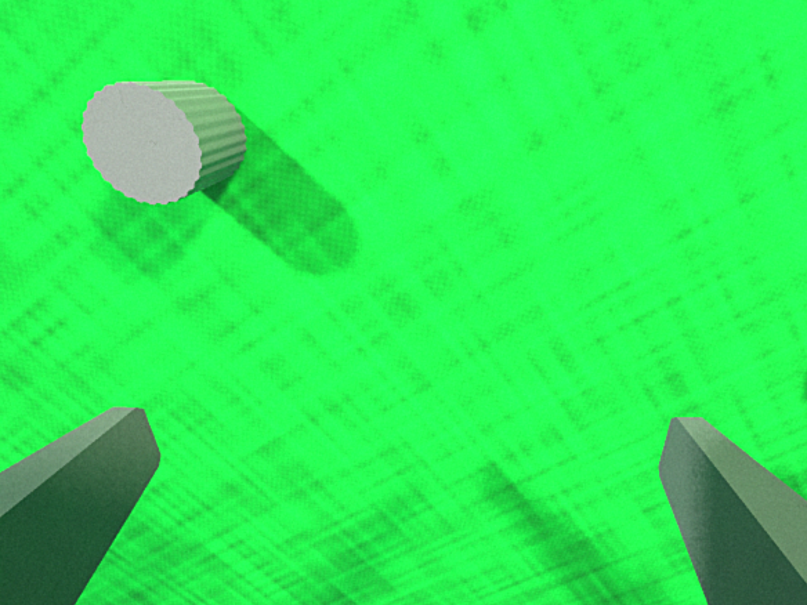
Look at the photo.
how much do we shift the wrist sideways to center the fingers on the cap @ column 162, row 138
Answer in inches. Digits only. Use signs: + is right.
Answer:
-2.1
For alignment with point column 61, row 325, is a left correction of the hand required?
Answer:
yes
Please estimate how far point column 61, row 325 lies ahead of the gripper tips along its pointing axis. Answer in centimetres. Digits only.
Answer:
6.0
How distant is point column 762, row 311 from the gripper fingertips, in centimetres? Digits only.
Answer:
12.0
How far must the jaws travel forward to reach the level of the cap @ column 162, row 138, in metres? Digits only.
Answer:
0.038
